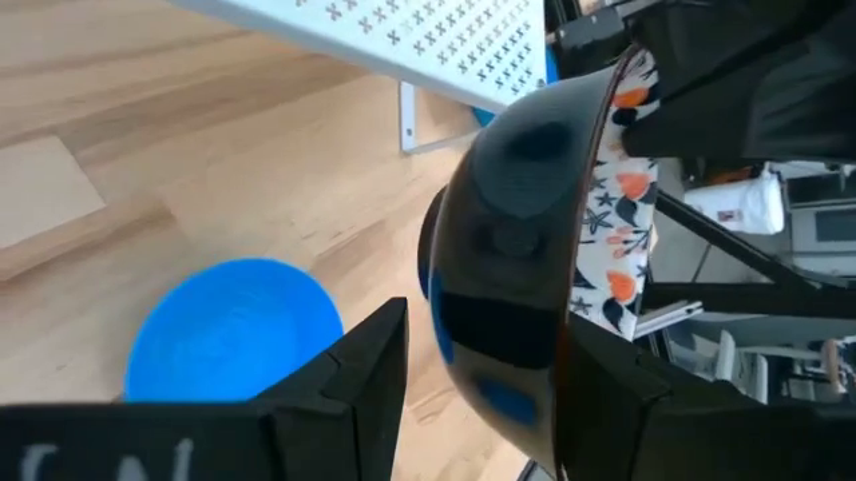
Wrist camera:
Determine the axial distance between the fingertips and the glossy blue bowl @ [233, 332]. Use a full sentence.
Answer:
The remaining forward travel before the fingers are even with the glossy blue bowl @ [233, 332] is 140 millimeters.
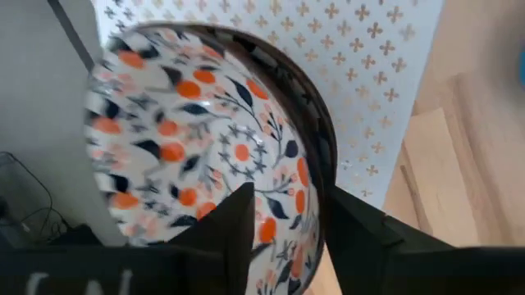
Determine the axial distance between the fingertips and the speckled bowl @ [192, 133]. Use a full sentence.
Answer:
The remaining forward travel before the fingers are even with the speckled bowl @ [192, 133] is 51 millimeters.
